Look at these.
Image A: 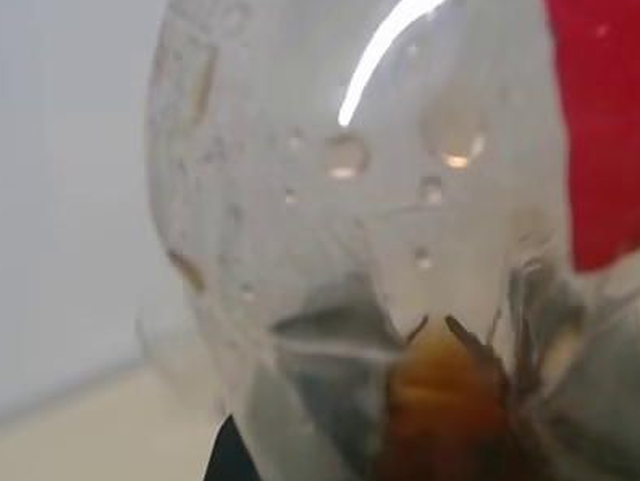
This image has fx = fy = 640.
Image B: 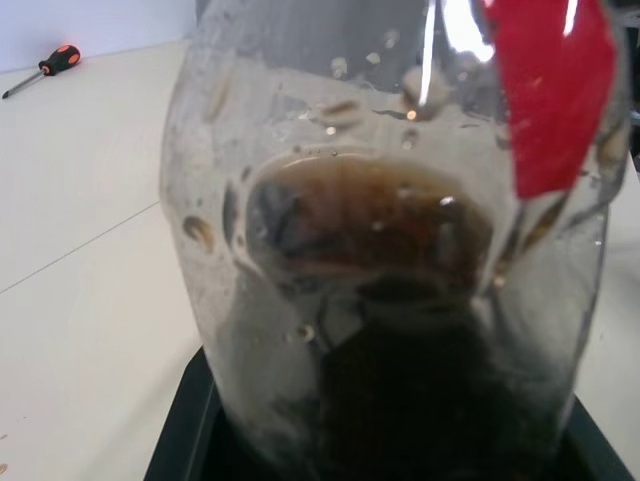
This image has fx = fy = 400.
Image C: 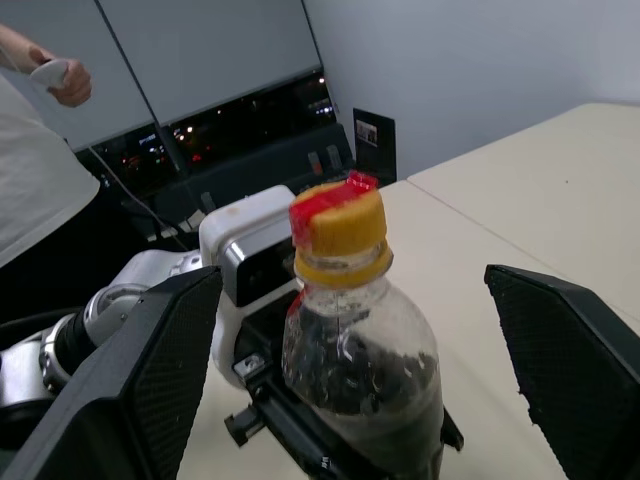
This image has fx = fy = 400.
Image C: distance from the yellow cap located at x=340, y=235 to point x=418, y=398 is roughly 60 mm
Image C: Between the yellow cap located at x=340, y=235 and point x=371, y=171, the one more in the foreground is the yellow cap located at x=340, y=235.
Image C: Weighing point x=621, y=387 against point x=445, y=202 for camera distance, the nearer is point x=621, y=387.
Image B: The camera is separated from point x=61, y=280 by 251 mm.
